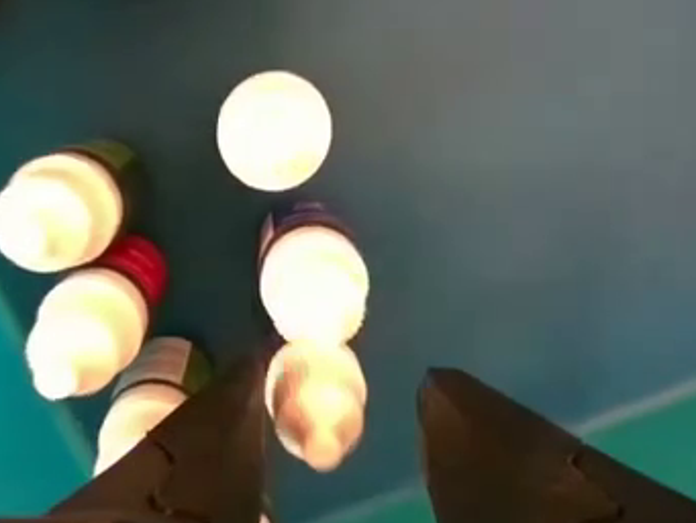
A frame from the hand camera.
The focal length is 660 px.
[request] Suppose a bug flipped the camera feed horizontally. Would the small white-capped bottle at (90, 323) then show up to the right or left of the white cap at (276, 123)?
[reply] right
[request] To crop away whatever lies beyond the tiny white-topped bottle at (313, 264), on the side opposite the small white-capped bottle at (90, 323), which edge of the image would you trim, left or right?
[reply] right
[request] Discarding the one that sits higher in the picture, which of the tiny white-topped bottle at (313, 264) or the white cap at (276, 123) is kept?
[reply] the tiny white-topped bottle
